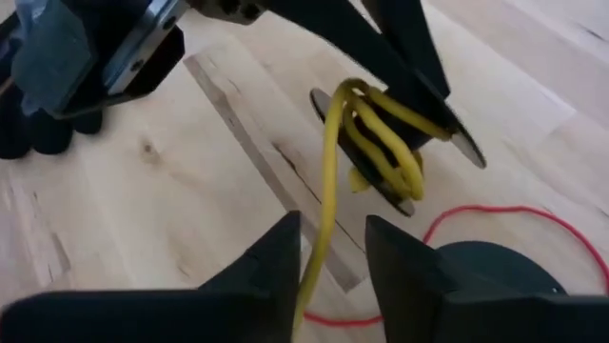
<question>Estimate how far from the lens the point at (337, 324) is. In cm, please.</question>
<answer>14.7</answer>
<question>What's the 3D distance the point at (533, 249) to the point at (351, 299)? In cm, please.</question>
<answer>9.4</answer>
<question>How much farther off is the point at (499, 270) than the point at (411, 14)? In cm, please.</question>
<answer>3.4</answer>
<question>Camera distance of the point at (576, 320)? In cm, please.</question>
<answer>3.6</answer>
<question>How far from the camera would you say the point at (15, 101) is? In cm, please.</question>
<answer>19.9</answer>
